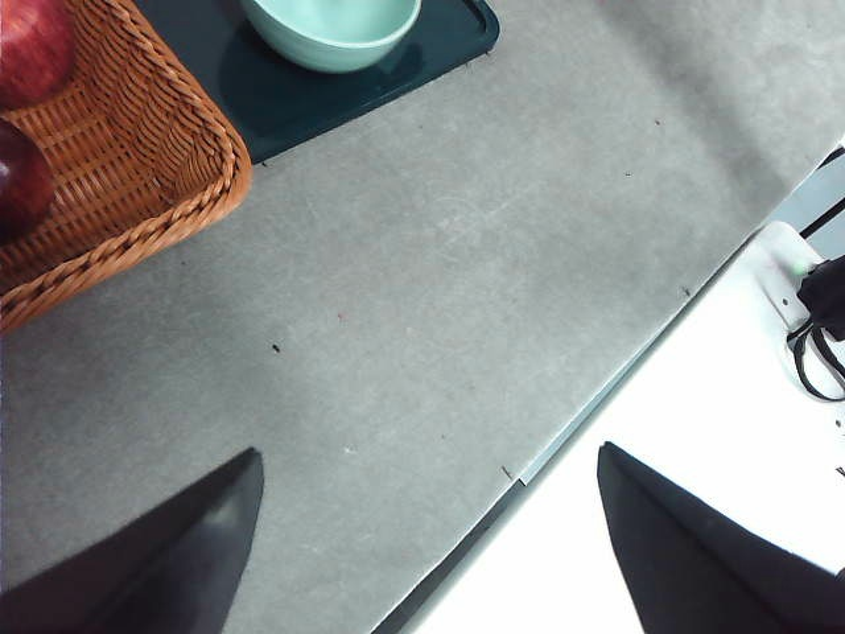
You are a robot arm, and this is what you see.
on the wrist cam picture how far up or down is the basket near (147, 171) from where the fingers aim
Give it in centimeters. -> 2.9 cm up.
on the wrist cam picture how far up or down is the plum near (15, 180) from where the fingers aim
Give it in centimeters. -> 3.4 cm up.
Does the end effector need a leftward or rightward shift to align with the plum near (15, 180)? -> Left.
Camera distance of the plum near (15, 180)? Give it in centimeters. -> ~27.0 cm.
